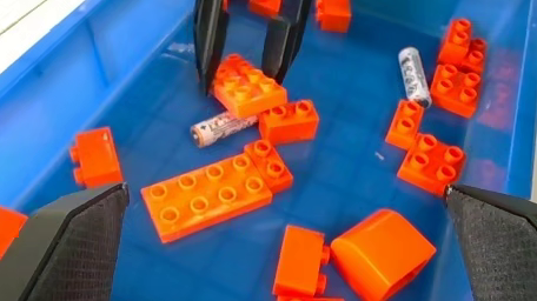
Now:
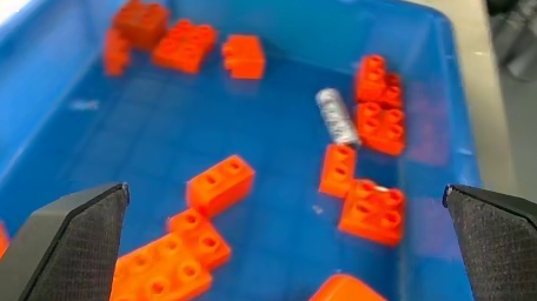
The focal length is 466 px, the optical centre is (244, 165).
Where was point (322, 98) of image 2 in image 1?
[402, 56]
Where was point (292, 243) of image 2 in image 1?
[350, 181]
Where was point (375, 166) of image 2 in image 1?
[442, 124]
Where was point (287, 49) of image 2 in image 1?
[377, 7]
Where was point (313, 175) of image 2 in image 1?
[381, 125]
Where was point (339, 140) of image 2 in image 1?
[411, 97]
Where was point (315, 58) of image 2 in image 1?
[403, 17]
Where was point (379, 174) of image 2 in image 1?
[445, 132]
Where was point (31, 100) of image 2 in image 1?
[143, 33]
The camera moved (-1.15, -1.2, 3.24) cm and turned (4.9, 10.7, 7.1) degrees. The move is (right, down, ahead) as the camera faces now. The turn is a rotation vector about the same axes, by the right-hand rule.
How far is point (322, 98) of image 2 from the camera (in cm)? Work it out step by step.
In image 1: (402, 56)
Lens distortion: small
Without the rotation = (402, 56) rotated by (-4.9, -10.7, -7.1) degrees = (297, 89)
Parallax in x = 297 - 322 = -25 px
Pixels from centre = 297 - 244 = 53 px
Depth = (focal length · move right - pixels from centre · move ahead) / parallax = (466 · (-1.15) - 53 · 3.24) / (-25) = (-535.9 - 171.72) / (-25) = -707.62 / (-25) = 28.3 cm
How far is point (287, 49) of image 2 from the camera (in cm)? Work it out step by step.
In image 1: (377, 7)
Lens distortion: small
Without the rotation = (377, 7) rotated by (-4.9, -10.7, -7.1) degrees = (268, 45)
Parallax in x = 268 - 287 = -19 px
Pixels from centre = 268 - 244 = 24 px
Depth = (focal length · move right - pixels from centre · move ahead) / parallax = (466 · (-1.15) - 24 · 3.24) / (-19) = (-535.9 - 77.76) / (-19) = -613.66 / (-19) = 32.3 cm
